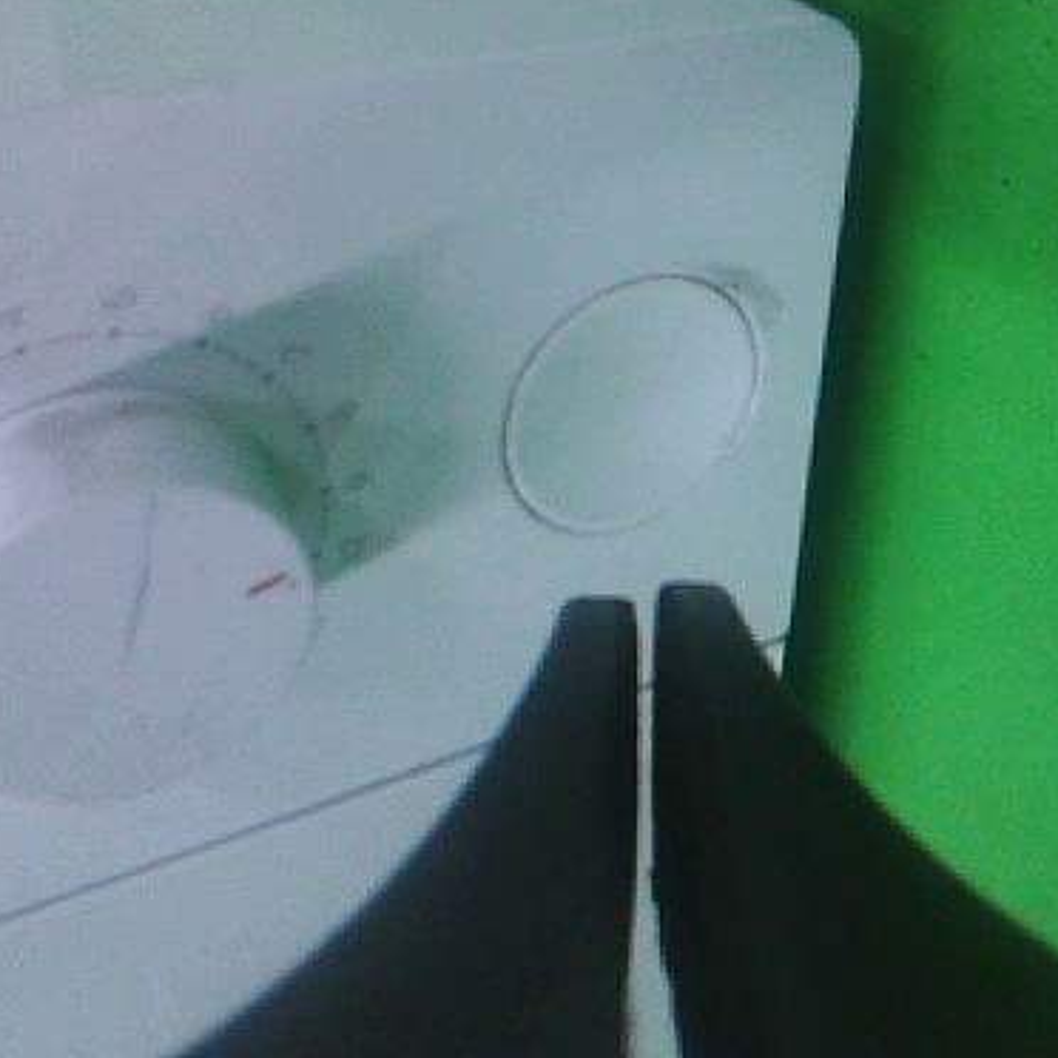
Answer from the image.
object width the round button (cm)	3
